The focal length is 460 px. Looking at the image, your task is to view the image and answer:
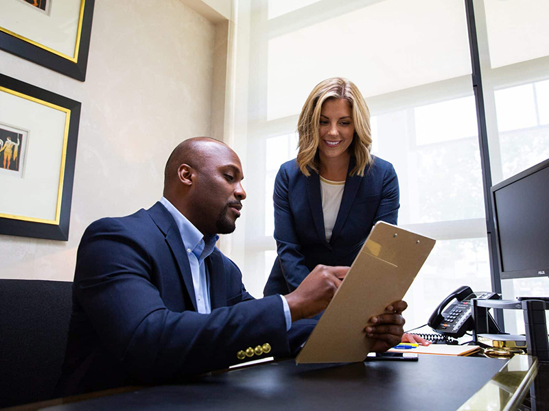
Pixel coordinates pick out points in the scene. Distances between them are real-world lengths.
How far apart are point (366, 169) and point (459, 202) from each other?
1166 mm

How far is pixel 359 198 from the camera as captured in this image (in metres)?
1.64

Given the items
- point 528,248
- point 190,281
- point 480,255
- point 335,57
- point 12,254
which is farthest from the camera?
point 335,57

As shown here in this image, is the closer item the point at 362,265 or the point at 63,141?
the point at 362,265

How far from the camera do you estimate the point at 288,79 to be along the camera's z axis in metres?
3.41

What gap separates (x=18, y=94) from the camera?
2230 millimetres

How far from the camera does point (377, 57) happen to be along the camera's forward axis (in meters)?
3.01

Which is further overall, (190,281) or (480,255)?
(480,255)

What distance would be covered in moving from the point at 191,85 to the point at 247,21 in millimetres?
770

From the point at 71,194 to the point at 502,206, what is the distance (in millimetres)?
2046

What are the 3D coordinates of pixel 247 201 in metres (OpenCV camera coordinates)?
(-0.20, -0.03, 3.41)

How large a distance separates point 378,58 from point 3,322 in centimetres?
265

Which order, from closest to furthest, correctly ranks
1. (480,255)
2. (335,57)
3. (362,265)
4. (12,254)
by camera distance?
(362,265)
(12,254)
(480,255)
(335,57)

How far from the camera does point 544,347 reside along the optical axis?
104 centimetres

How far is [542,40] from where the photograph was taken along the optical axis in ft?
8.23

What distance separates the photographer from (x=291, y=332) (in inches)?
41.1

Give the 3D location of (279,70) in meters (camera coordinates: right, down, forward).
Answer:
(0.04, -1.02, 3.46)

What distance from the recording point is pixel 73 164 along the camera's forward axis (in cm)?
242

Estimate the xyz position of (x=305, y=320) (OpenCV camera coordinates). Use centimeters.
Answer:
(8, 29, 115)

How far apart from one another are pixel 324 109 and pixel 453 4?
5.62 feet

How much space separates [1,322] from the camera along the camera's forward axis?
3.46ft

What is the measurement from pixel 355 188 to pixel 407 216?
122cm

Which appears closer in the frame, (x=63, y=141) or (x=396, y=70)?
(x=63, y=141)
